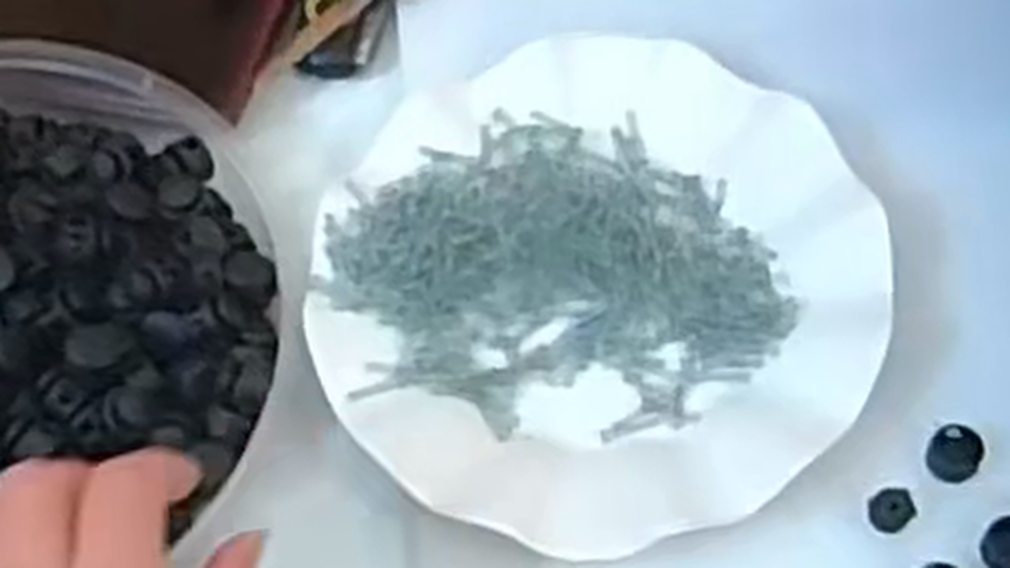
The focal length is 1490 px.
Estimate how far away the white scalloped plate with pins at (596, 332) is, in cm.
48.9
